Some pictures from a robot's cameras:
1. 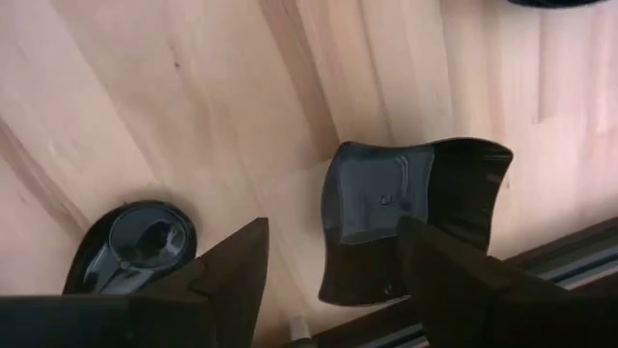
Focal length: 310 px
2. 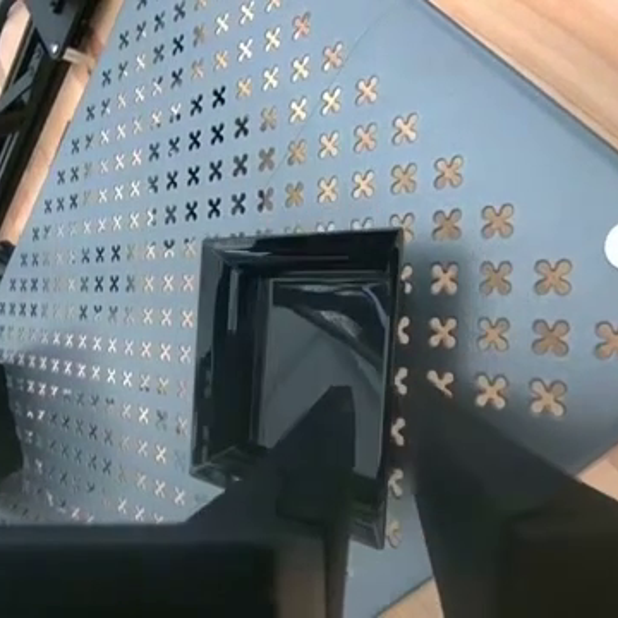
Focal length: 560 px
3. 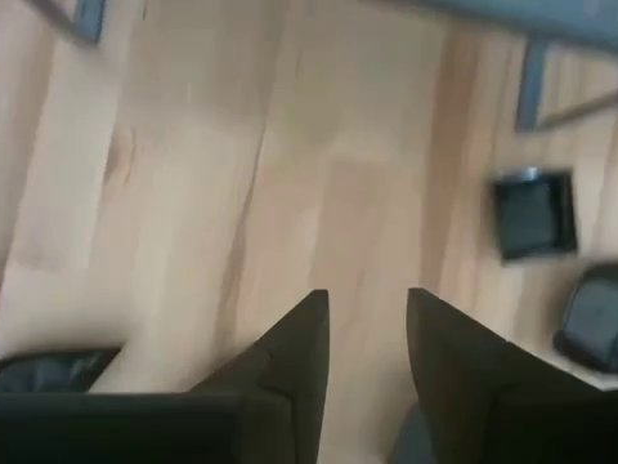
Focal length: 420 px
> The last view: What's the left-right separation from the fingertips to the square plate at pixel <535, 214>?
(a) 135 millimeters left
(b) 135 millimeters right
b
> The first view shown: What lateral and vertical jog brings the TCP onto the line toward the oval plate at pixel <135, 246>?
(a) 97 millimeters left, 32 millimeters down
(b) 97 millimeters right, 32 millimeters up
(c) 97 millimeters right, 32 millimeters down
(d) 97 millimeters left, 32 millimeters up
a
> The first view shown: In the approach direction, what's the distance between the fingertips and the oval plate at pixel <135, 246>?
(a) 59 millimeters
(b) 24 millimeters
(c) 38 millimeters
c
